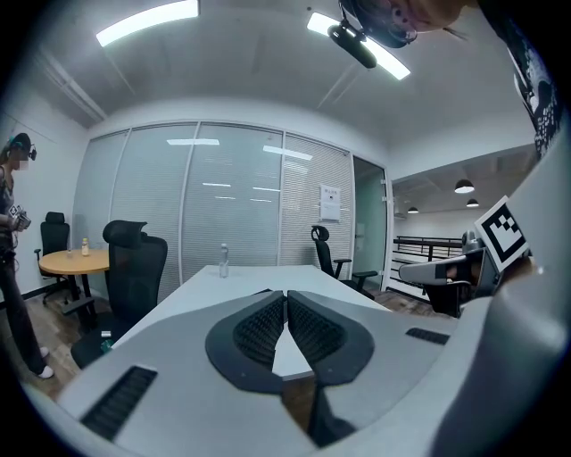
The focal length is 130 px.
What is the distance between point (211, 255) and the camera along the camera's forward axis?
1.319 meters

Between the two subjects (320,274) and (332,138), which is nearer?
(320,274)

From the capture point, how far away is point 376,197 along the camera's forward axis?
2219 millimetres

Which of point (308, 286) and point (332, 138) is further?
point (332, 138)

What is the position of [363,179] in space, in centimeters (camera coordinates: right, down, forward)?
(150.9, -91.1, 227.7)

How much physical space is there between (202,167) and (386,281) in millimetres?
3374

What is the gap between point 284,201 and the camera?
5.094 ft

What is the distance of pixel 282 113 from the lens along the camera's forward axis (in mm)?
1580

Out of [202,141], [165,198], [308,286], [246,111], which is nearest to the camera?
[308,286]

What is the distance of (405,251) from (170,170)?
14.650 feet

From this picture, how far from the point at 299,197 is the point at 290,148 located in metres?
0.665

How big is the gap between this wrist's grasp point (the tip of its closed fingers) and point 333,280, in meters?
0.889

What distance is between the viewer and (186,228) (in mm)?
1249

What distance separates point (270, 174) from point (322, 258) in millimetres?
1111

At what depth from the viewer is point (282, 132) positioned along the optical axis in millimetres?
1561

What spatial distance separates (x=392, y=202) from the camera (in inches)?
83.49

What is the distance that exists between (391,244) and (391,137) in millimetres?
2266

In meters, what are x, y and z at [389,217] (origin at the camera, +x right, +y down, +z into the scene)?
(1.924, -0.186, 2.102)

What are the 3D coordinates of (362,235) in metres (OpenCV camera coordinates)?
(1.431, 0.142, 2.261)

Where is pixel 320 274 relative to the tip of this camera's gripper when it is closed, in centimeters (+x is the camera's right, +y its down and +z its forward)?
(27.9, 32.0, 90.4)

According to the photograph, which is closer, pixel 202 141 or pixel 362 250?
pixel 202 141

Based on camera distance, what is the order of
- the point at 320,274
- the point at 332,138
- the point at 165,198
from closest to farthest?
the point at 320,274 → the point at 165,198 → the point at 332,138

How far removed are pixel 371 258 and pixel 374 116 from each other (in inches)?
119.03

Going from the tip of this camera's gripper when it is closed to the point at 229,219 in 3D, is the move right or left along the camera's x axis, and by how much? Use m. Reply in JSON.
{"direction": "left", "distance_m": 0.596}

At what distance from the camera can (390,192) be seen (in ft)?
6.976

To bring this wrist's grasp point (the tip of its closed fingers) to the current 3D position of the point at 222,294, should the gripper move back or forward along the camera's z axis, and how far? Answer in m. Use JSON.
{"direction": "forward", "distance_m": 0.496}

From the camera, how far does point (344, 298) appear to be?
0.612 m
